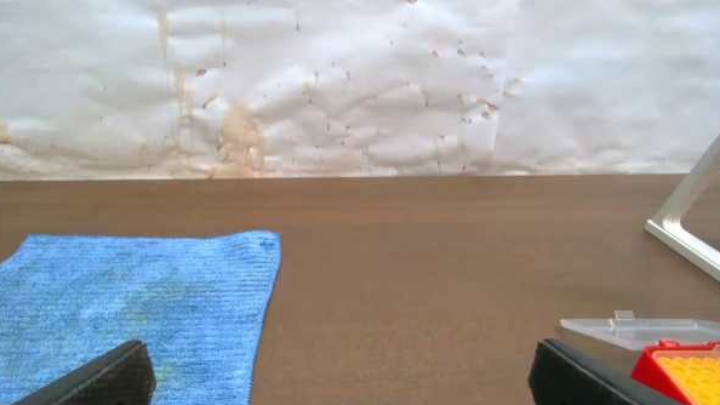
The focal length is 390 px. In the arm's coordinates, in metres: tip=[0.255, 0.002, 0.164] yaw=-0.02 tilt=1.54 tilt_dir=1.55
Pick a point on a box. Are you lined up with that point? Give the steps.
Box: pixel (695, 374)
Where the gripper would land if it went straight down: below the picture
Error right in the picture ≈ 0.209 m
Error up in the picture ≈ 0.104 m
Picture right, in the arm's axes = (cos(yaw), sin(yaw)) = (cos(-0.02), sin(-0.02)) = (1.000, -0.020)
Picture up, in the arm's axes = (-sin(yaw), cos(yaw)) = (0.020, 1.000)
Move = error right · picture right + error up · picture up = 0.209 · (1.000, -0.020) + 0.104 · (0.020, 1.000) = (0.211, 0.100) m
Target = tip + move = (0.255, 0.002) + (0.211, 0.100) = (0.466, 0.102) m
Distance to move = √(0.211² + 0.100²) = 0.233 m
Lined up (within 0.02 m)? 0.233 ≥ 0.02, so no
